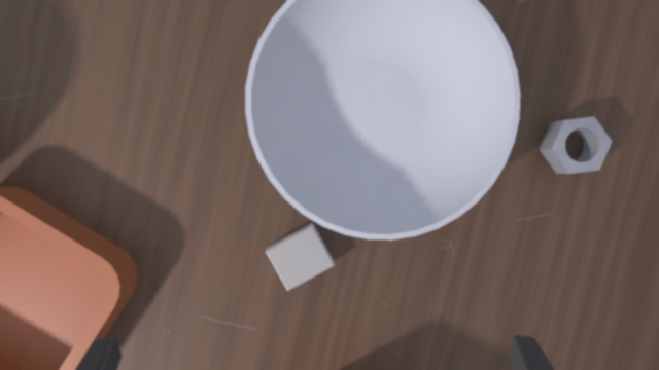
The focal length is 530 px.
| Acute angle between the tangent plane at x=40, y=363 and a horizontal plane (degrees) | 0 deg |
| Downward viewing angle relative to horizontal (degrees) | 86 deg |
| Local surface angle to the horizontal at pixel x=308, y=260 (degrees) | 0 deg |
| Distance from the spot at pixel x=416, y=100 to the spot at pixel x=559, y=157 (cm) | 9 cm |
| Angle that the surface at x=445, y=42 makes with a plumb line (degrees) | 49 deg |
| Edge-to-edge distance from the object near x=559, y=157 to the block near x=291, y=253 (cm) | 15 cm |
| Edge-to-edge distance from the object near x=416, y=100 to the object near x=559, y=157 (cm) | 4 cm |
